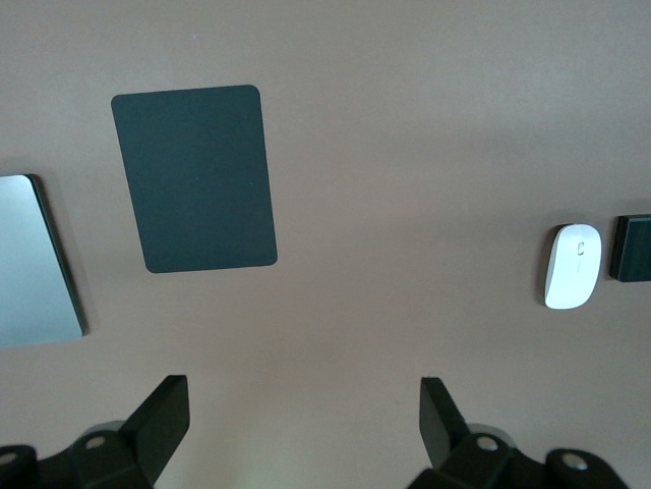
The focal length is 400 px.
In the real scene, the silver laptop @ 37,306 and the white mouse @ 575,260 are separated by twenty-six inches, point to point.
